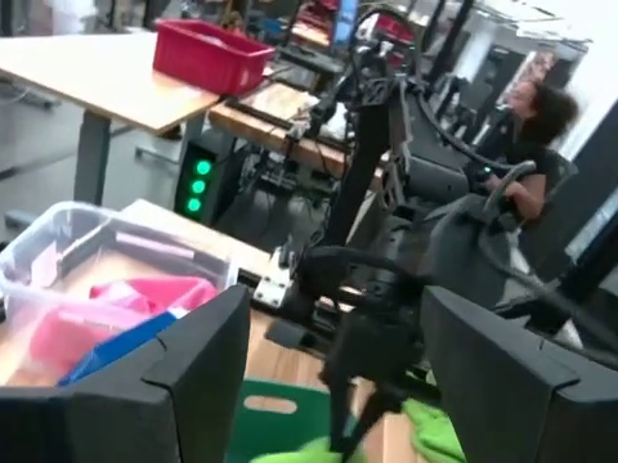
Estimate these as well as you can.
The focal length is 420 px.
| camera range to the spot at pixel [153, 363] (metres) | 0.06 |
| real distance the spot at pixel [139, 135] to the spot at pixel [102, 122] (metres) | 1.88 |
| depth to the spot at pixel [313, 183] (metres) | 2.98 |
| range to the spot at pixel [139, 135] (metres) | 3.37 |
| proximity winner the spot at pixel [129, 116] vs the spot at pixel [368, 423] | spot at pixel [368, 423] |
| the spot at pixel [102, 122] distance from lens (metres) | 1.61 |
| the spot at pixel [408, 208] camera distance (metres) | 0.34 |
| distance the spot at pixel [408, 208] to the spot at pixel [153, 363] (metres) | 0.30 |
